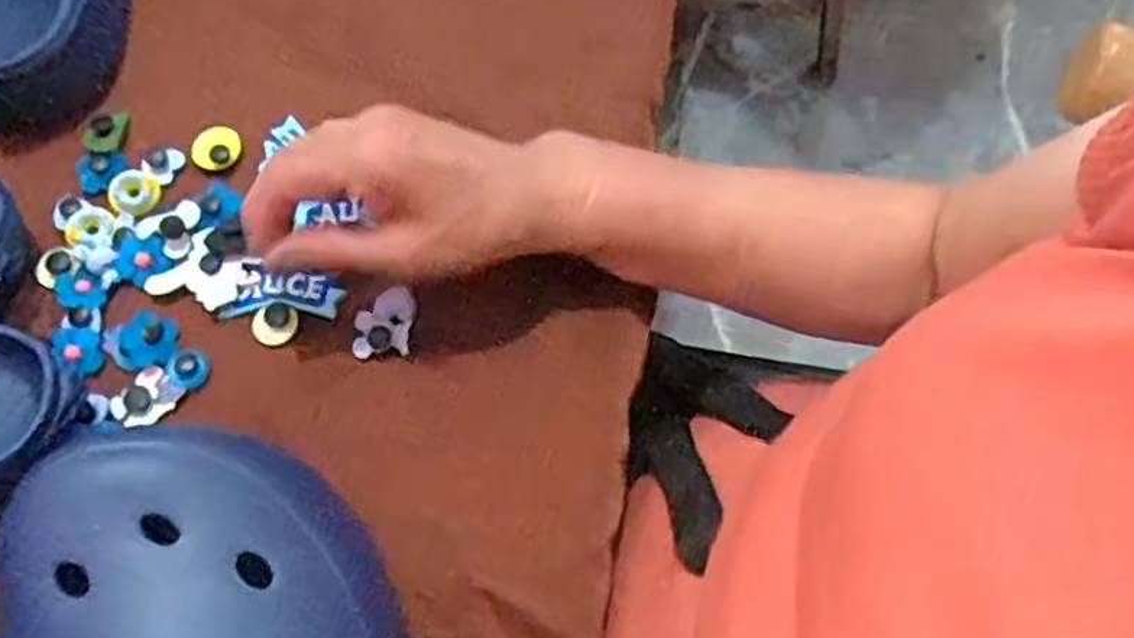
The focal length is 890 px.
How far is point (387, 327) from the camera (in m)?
0.396
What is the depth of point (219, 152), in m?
0.446
